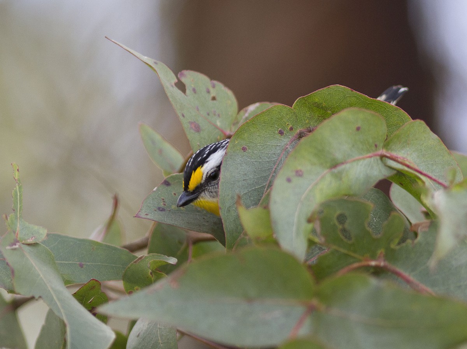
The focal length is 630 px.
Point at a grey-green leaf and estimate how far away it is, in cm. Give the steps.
Position in the image: (327, 173)
Edges: (275, 232), (376, 114)
Span in the image = √((376 − 275)² + (232 − 114)²) = 155 px
Physical span ≈ 5.2 cm
Distance = focal length × physical span / span in the image = 630 × 5.2 / 155 = 21.1 cm
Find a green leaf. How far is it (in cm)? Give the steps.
Position in the image: (278, 142)
Edges: (219, 190), (356, 92)
Span in the image = √((356 − 219)² + (190 − 92)²) = 168 px
Physical span ≈ 6.5 cm
Distance = focal length × physical span / span in the image = 630 × 6.5 / 168 = 24.4 cm
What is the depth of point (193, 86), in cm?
29.3
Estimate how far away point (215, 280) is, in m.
0.184
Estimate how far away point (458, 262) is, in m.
0.207
